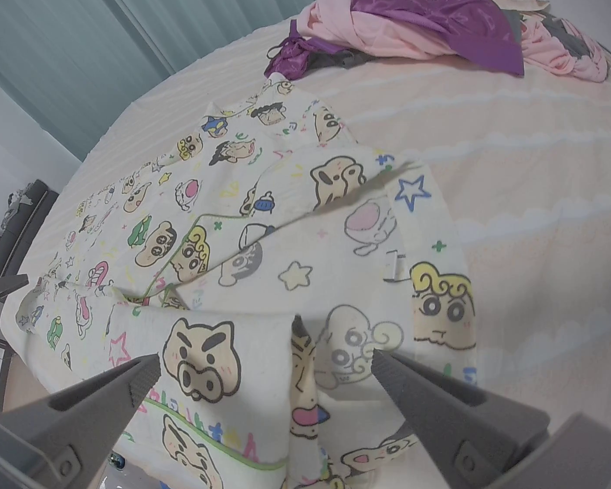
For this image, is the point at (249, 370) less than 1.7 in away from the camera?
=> no
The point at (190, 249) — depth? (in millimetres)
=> 172
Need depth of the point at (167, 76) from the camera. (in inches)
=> 44.7
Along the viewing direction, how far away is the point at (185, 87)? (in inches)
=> 22.3
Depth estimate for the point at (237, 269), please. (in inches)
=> 6.2
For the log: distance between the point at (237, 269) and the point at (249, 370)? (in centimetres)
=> 8.6
